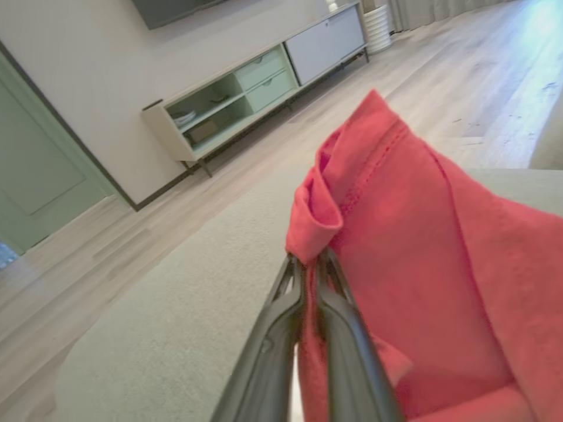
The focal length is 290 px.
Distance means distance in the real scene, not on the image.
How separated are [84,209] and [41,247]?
17.28 inches

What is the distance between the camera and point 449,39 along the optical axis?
7.281ft

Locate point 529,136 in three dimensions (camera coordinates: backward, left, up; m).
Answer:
(-0.886, -0.814, 0.250)

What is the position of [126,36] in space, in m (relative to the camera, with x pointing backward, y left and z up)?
(-1.891, 0.935, 1.058)

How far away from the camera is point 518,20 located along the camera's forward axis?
74.96 inches

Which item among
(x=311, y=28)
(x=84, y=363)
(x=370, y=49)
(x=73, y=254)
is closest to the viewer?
(x=84, y=363)

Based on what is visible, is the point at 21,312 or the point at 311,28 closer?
the point at 21,312

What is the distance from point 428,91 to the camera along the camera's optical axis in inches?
61.18

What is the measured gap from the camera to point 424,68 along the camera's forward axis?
1.912 m

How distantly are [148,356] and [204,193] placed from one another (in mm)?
1553

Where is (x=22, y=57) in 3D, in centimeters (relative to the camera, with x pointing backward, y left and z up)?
(-164.2, 137.1, 81.3)

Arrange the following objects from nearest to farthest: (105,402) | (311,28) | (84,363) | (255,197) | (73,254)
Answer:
(105,402) < (84,363) < (255,197) < (73,254) < (311,28)

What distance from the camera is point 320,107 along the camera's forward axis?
7.192ft

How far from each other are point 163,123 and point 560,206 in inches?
77.06

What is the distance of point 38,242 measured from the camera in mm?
2492

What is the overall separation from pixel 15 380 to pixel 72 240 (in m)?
1.286

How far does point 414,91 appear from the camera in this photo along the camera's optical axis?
1.640 metres

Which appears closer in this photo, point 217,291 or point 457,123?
point 217,291

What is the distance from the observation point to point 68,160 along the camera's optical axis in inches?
100.35

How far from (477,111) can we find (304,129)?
40.59 inches

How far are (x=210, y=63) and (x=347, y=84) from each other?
3.489ft

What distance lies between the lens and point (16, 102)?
229.5 centimetres

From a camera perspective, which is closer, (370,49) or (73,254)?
(73,254)
